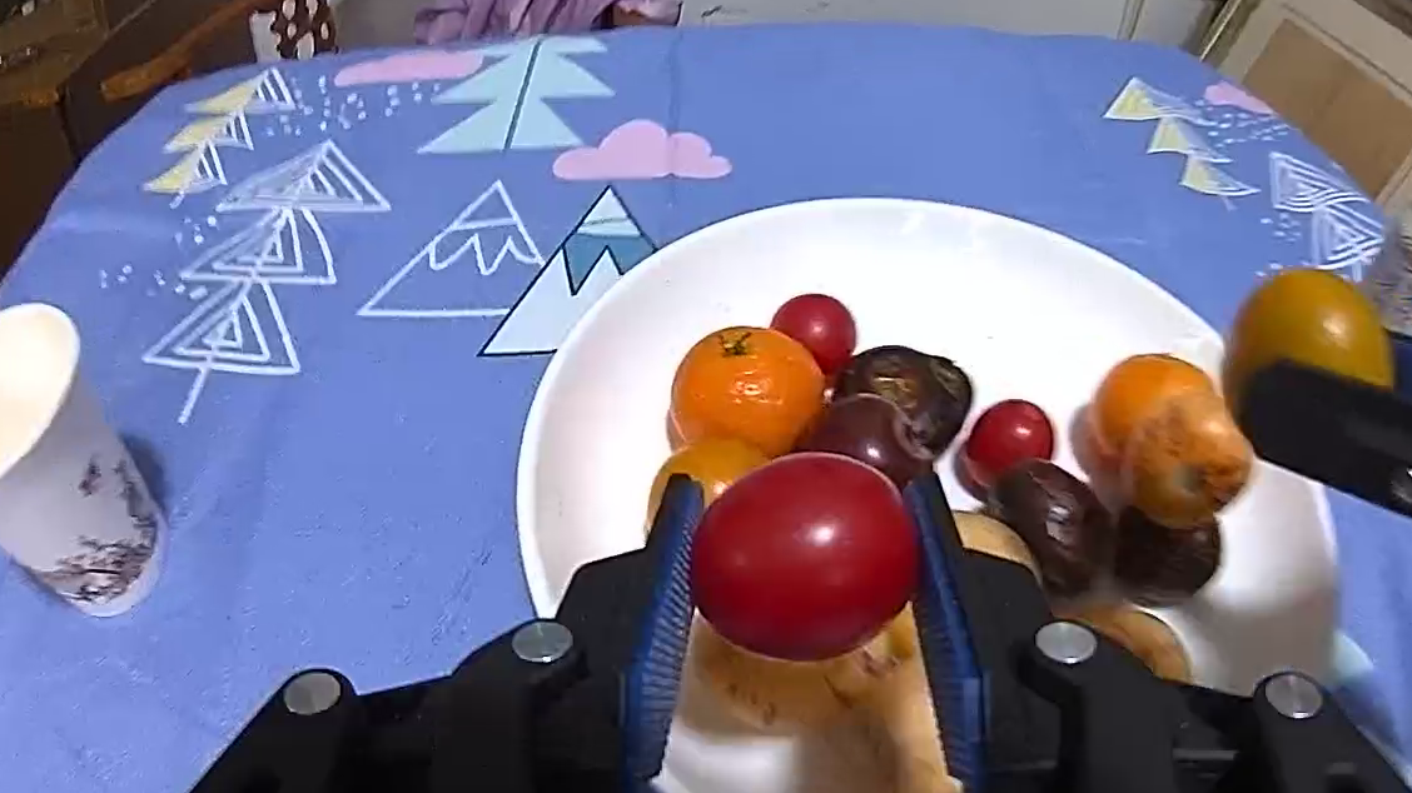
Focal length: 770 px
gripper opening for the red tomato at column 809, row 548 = 3.2cm
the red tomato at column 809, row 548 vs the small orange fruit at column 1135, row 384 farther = the small orange fruit
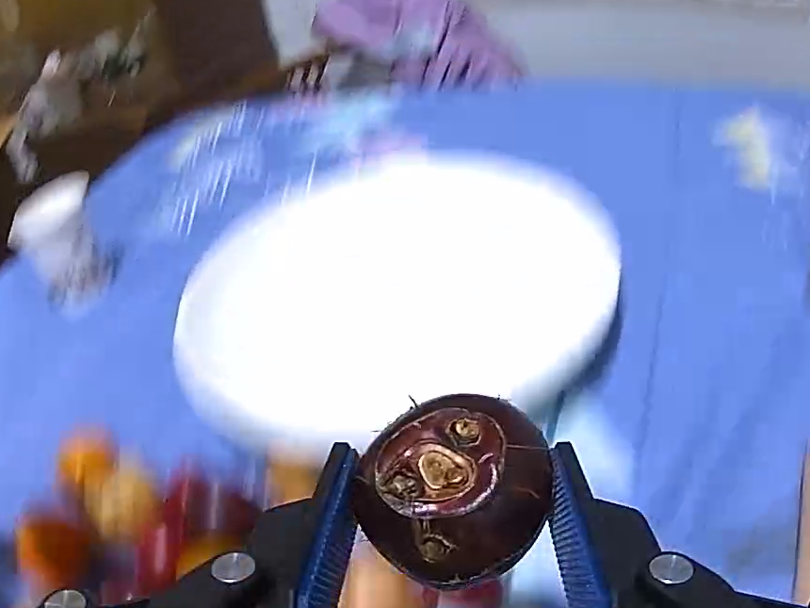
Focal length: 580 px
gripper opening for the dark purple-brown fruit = 4.0cm
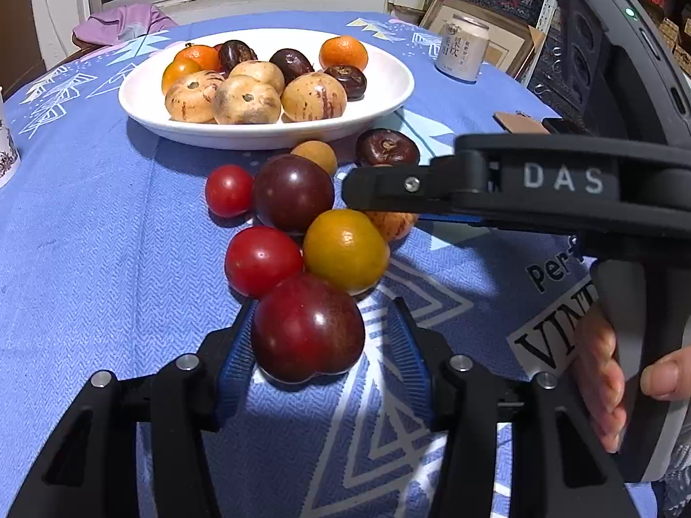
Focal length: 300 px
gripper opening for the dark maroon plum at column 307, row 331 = 3.8cm
